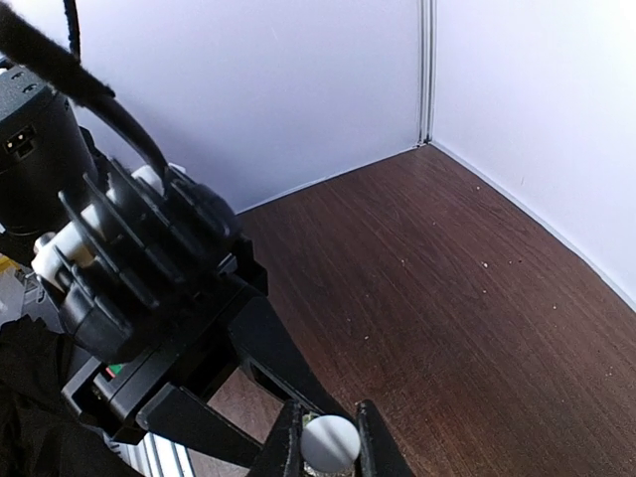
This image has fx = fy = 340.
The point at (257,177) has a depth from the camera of 70.9 cm.
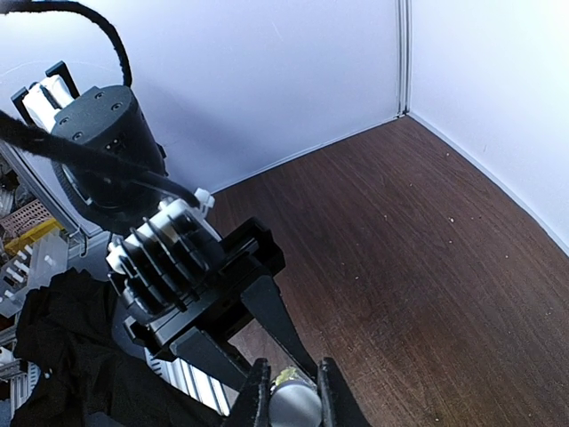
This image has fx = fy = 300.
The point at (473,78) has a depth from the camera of 56.1 cm.
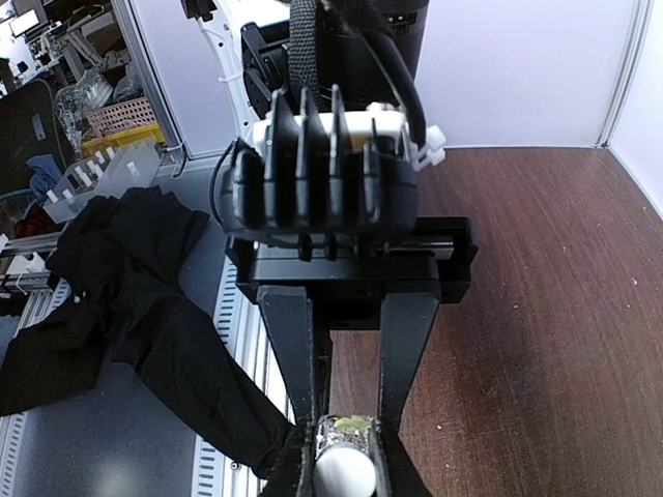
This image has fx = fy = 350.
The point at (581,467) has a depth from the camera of 28.2 cm.
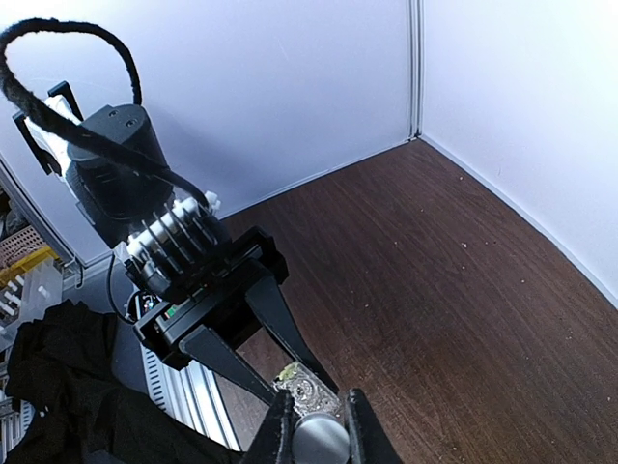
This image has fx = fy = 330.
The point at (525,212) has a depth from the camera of 63.8 cm.
